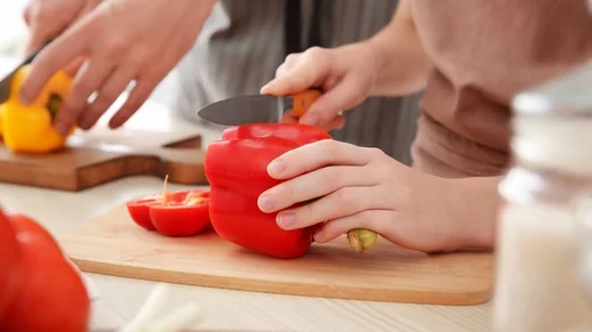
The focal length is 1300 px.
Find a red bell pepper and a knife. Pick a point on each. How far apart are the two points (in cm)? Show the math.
Red bell pepper: at (250, 183), depth ~ 94.6 cm
Knife: at (258, 108), depth ~ 104.2 cm
Gap in the image plane ~ 5.7 cm
Depth gap = 104.2 - 94.6 = 9.6 cm
Total distance = sqrt(gap in the image plane**2 + depth gap**2) = sqrt(5.7**2 + 9.6**2) = 11.2 cm
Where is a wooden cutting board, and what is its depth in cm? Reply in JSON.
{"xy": [279, 274], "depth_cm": 91.1}
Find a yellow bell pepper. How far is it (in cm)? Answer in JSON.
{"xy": [34, 115], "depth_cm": 128.5}
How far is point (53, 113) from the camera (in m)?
1.322
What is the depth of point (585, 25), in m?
1.074
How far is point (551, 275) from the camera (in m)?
0.659
